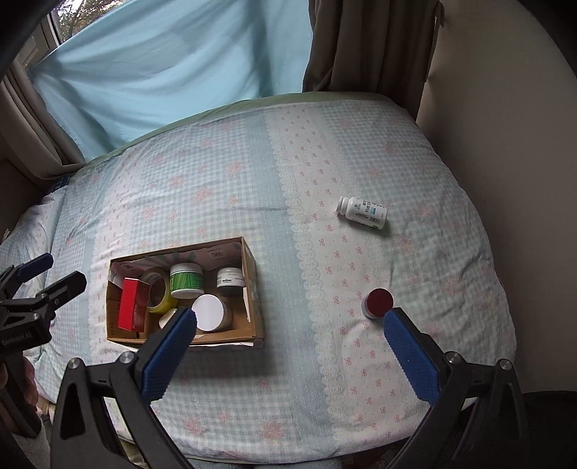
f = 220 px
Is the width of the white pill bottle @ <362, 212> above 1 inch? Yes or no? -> yes
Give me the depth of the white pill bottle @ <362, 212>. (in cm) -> 43.0 centimeters
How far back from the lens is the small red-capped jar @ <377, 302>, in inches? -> 14.4 inches
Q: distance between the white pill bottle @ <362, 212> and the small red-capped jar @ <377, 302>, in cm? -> 18.1 centimeters
